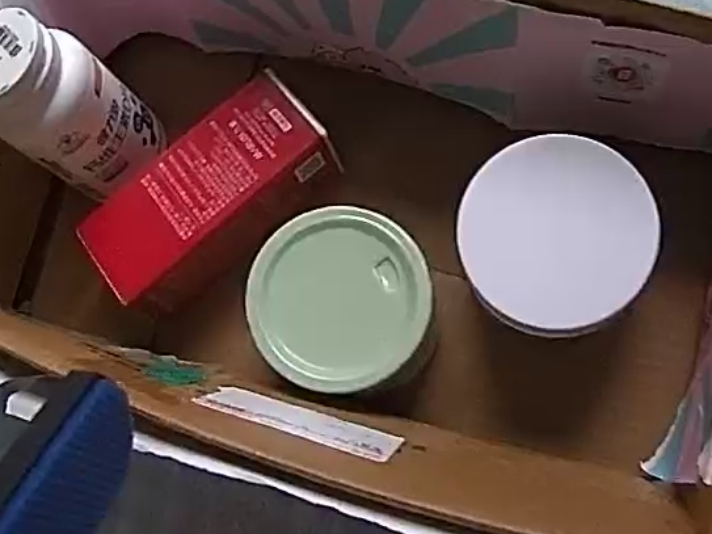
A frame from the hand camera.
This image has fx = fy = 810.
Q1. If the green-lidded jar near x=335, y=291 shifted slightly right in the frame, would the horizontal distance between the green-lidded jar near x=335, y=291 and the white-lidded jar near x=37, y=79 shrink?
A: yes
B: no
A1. B

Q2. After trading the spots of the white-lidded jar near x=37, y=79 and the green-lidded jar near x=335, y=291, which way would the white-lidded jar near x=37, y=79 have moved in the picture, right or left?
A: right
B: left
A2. A

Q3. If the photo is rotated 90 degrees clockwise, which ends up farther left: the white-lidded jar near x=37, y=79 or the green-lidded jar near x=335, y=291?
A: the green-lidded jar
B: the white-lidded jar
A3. A

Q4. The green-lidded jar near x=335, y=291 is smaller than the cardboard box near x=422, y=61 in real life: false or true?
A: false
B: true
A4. B

